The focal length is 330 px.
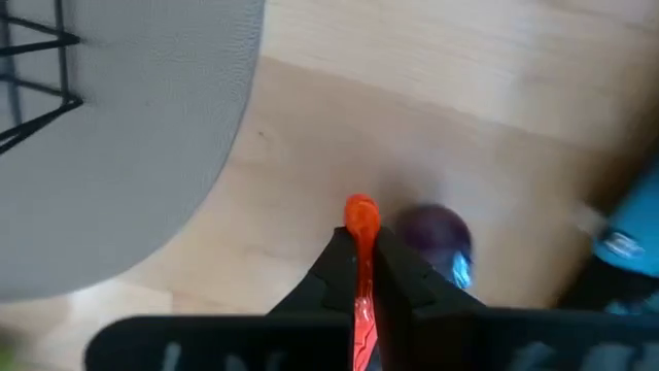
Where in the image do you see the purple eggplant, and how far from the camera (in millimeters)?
(436, 229), 140 millimeters

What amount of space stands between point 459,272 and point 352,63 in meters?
0.096

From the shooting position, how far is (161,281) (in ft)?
0.642

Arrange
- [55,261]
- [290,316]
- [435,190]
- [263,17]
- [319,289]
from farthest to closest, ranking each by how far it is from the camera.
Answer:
[55,261], [435,190], [263,17], [319,289], [290,316]

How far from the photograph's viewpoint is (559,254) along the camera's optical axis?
16.7 centimetres

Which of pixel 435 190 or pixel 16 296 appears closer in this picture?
pixel 435 190

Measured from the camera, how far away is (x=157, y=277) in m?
0.194

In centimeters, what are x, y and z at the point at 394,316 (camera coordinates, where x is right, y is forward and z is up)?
(1.5, 7.3, -2.9)

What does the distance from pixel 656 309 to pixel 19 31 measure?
29.2cm

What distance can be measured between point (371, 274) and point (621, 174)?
5.30 inches

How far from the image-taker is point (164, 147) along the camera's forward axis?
0.158 m

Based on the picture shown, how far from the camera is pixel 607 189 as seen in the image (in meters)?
0.151

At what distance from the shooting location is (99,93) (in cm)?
14.9

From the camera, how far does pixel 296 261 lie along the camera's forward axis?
182mm

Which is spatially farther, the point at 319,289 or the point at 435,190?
the point at 435,190

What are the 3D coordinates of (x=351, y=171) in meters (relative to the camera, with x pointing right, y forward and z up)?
(0.011, 0.157, 0.007)

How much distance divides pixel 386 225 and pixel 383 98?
0.063 meters

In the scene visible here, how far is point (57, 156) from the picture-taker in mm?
161
